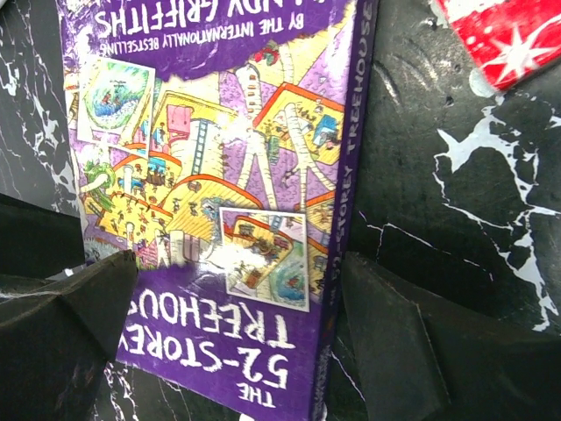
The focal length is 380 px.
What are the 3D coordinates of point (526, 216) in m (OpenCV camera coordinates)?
(0.076, 0.002, 0.121)

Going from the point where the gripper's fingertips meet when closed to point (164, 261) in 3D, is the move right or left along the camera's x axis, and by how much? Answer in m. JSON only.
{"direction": "left", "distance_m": 0.036}

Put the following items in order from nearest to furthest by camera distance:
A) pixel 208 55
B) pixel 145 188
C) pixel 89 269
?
pixel 89 269 < pixel 208 55 < pixel 145 188

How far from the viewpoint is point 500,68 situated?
0.107 metres

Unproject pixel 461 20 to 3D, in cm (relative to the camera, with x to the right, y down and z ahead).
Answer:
(5.1, -5.4, 11.2)

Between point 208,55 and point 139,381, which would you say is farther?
point 139,381

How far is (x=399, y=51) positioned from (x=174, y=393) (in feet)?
0.764

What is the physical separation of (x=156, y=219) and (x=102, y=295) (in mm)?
59

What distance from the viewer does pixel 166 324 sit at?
0.585 ft

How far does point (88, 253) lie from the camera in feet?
0.638

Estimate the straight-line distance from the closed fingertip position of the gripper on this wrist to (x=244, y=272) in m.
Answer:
0.008

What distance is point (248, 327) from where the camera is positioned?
6.19 inches

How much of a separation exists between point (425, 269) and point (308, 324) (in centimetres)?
4.7

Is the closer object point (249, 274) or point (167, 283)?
point (249, 274)

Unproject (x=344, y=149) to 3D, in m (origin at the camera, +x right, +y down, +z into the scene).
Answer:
(0.021, -0.020, 0.127)

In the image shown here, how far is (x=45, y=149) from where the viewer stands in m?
0.257

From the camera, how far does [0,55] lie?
0.849 ft

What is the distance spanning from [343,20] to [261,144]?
47 millimetres

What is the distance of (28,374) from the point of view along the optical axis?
7.5 cm

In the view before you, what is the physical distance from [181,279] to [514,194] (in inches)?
5.16

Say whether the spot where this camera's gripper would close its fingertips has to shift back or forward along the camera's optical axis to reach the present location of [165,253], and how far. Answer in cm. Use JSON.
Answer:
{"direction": "forward", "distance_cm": 2.1}

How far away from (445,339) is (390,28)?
10.1cm

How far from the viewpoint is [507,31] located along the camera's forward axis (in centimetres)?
10.5

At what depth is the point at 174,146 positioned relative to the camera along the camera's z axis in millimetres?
155

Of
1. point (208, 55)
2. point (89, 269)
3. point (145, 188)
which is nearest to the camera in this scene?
point (89, 269)

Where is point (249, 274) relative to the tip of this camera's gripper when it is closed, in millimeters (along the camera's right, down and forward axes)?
(5, 6, 3)

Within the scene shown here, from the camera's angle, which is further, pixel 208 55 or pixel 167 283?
pixel 167 283
